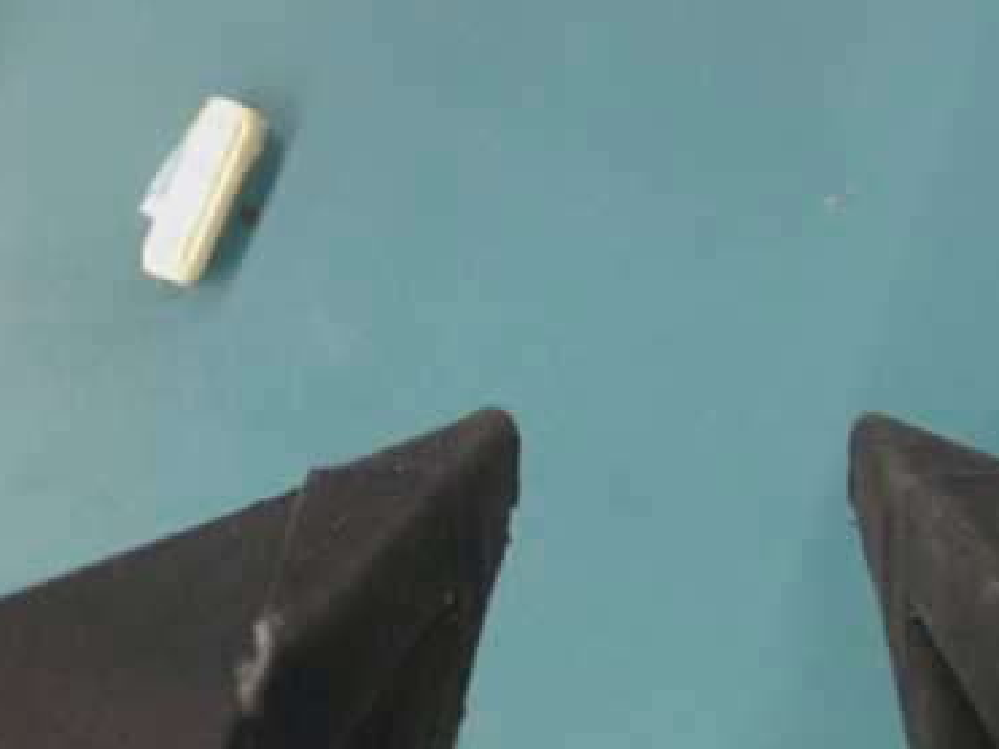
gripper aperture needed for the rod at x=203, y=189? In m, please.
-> 0.014m.
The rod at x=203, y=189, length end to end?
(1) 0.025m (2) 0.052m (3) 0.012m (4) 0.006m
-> 1
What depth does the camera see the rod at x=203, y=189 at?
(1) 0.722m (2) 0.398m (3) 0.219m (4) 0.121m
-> 3
